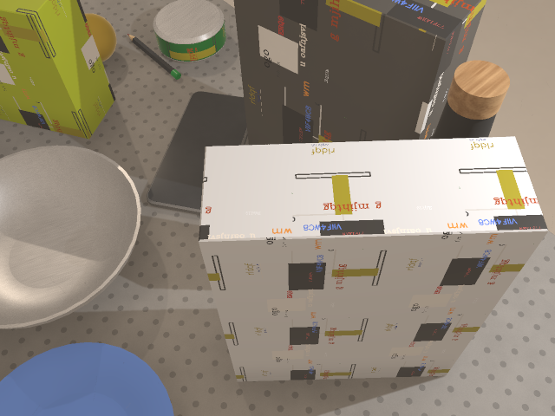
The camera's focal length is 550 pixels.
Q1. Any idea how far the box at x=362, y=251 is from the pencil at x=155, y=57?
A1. about 0.472 metres

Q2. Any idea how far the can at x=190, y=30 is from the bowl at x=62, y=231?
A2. about 0.278 metres

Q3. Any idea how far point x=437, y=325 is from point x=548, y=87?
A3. about 1.736 metres

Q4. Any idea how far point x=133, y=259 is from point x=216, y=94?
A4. about 0.218 metres

